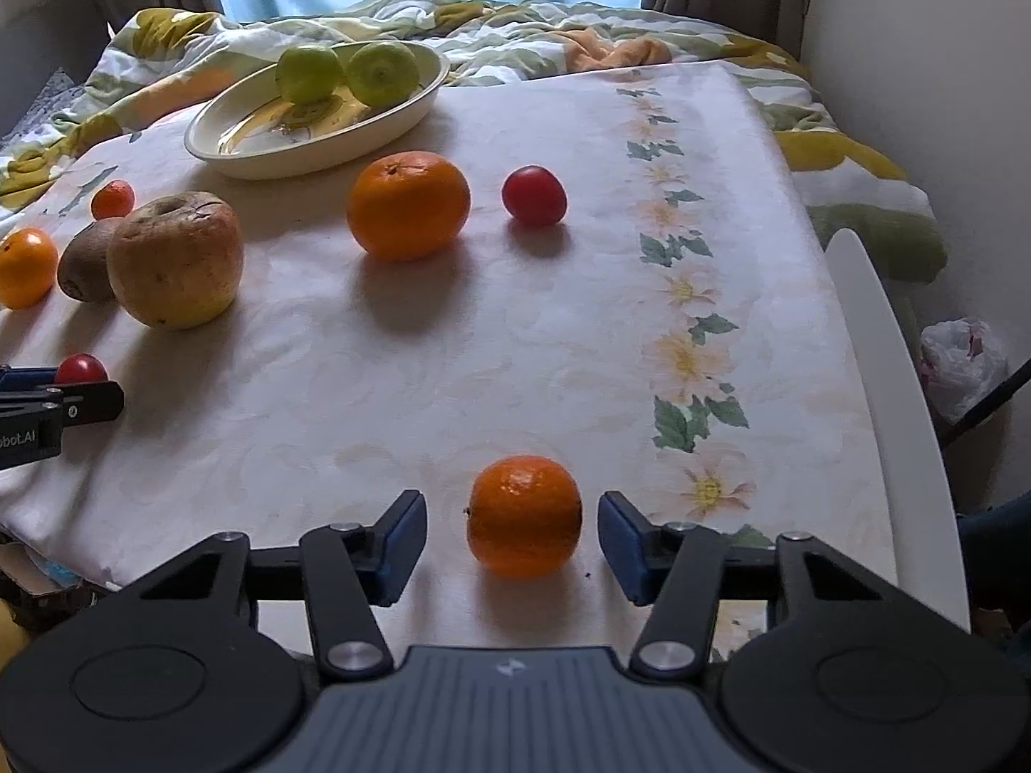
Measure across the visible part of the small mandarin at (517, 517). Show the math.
Actual span ≈ 2.9 cm
Endpoints: (467, 517), (582, 517)
Span in the image = 582 - 467 = 115 px
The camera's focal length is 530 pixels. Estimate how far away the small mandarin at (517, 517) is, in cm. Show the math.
Distance from the camera = focal length × actual span / span in the image = 530 × 2.9 / 115 = 13.4 cm
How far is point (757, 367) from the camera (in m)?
0.198
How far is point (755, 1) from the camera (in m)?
1.024
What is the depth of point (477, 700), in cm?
5.0
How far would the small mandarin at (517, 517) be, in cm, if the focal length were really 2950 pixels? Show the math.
Distance from the camera = focal length × actual span / span in the image = 2950 × 2.9 / 115 = 74.4 cm
